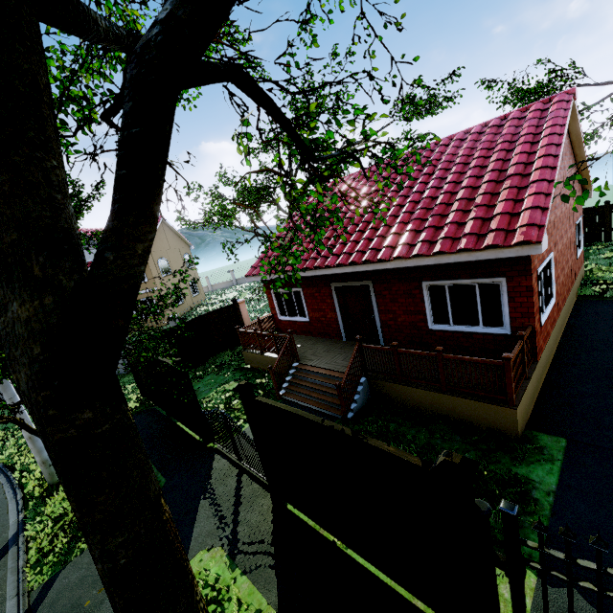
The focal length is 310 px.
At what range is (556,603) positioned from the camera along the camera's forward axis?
12.3ft

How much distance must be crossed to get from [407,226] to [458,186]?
180cm

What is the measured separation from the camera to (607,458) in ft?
17.4

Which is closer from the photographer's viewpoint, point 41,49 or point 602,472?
point 41,49

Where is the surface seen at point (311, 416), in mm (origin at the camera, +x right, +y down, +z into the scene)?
(77, 1607, 4492)

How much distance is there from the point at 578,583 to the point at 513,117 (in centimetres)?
1129

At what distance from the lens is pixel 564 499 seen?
4848 mm

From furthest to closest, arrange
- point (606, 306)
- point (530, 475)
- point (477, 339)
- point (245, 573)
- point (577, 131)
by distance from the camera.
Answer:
point (606, 306), point (577, 131), point (477, 339), point (530, 475), point (245, 573)

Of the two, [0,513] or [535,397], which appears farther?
[0,513]

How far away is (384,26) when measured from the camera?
568cm

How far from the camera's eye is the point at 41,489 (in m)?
8.47

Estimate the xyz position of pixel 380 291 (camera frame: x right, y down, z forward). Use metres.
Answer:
(2.33, -0.47, 9.62)

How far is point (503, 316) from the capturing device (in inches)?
291

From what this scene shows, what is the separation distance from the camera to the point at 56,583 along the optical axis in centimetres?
579

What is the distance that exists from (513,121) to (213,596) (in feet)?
44.4

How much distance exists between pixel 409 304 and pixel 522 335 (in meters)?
3.08

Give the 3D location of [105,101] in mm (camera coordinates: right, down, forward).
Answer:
(-2098, -2148, 3205)

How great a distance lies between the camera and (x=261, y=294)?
2975 cm

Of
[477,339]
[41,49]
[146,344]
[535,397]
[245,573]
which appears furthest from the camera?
[477,339]

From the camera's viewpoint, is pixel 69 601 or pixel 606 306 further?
pixel 606 306

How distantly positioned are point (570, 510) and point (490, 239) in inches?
192

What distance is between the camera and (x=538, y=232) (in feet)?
19.9

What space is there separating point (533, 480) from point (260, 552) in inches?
192
